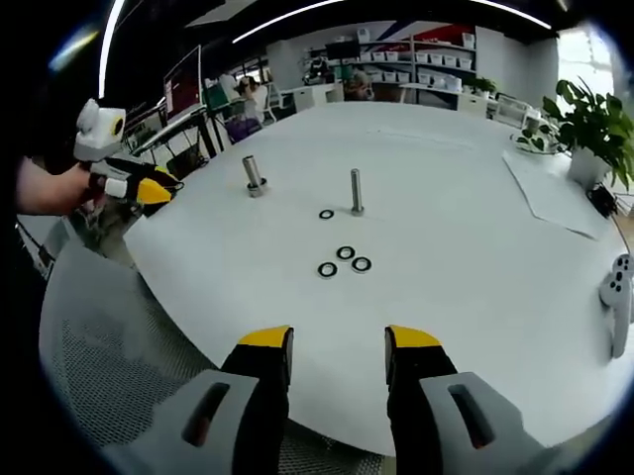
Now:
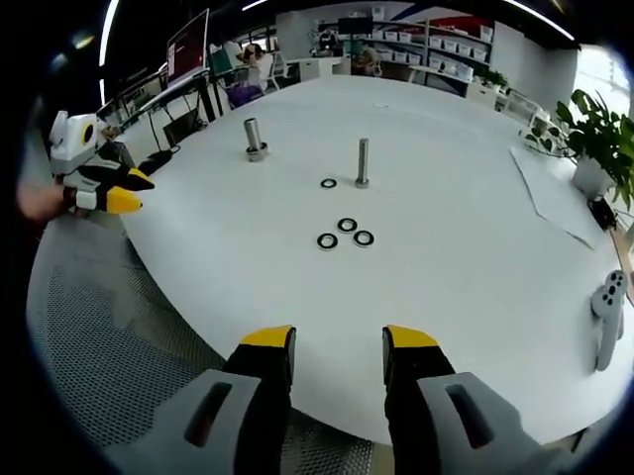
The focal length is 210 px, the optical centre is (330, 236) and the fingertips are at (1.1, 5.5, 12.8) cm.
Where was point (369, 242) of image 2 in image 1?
[367, 268]
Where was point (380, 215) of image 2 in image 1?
[377, 240]
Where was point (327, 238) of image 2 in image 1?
[327, 266]
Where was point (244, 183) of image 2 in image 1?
[245, 219]
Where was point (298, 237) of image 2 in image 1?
[299, 267]
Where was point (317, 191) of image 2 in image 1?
[315, 222]
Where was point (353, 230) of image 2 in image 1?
[351, 257]
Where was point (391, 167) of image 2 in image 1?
[385, 193]
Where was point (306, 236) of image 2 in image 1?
[307, 266]
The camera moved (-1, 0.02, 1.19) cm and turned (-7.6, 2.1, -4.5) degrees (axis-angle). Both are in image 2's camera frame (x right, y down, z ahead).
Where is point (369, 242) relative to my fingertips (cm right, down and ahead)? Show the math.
Match in image 1: (367, 268)
Lens distortion: small
With the camera's turn undone = (367, 268) rotated by (7.6, -2.1, 4.5) degrees = (357, 242)
Parallax in x = 357 - 369 = -12 px
Pixels from centre = 357 - 330 = 27 px
Depth = (focal length * move right - pixels from centre * move ahead) / parallax = (210 * (-1) - 27 * 1.19) / (-12) = (-210 - 32.13) / (-12) = -242.13 / (-12) = 20.2 cm
Right of the camera ~ 3.9 cm
Down from the camera ~ 0.6 cm
Offset = (right, down, depth) - fingertips = (3.9, 0.6, 20.2) - (1.1, 5.5, 12.8) = (2.8, -4.9, 7.4) cm
Between the fingers? no
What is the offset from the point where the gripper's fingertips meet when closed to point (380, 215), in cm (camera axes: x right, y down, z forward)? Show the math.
Match in image 1: (377, 240)
Lens distortion: too large to triangulate
Depth by eye ~ 21.5 cm
Right of the camera ~ 5.3 cm
Down from the camera ~ -2.2 cm
Offset = (right, down, depth) - fingertips = (5.3, -2.2, 21.5) - (1.1, 5.5, 12.8) = (4.2, -7.7, 8.7) cm
Between the fingers? no
